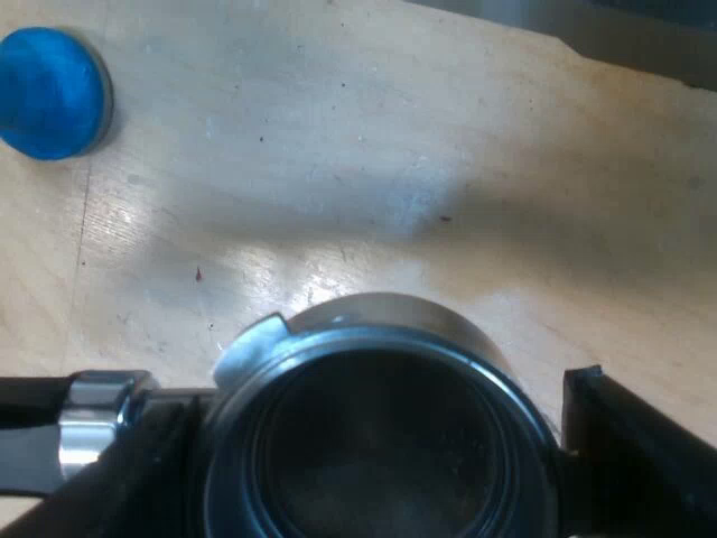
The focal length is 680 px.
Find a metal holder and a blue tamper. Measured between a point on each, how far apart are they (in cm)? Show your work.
Metal holder: pixel (381, 448), depth ≈ 12.9 cm
Blue tamper: pixel (50, 92), depth ≈ 25.1 cm
Difference in the image plane ≈ 15.5 cm
Depth difference = 25.1 − 12.9 = 12.2 cm
Distance = √(difference in the image plane² + depth difference²) = √(15.5² + 12.2²) = 19.7 cm
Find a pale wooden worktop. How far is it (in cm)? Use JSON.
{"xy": [336, 146], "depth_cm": 25.5}
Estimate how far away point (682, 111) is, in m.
0.227
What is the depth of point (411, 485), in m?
0.129
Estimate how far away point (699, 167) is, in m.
0.229
